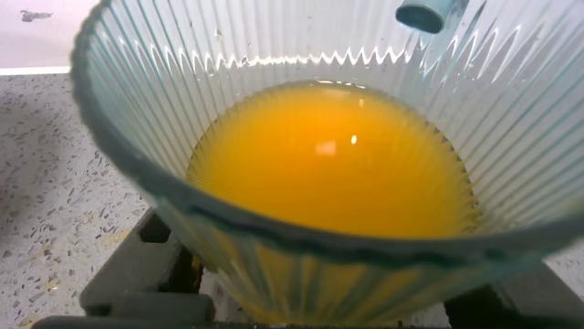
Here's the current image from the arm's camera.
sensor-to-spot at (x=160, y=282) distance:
3 inches
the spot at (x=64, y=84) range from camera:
8 inches
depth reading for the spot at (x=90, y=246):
5 inches
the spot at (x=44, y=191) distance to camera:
6 inches
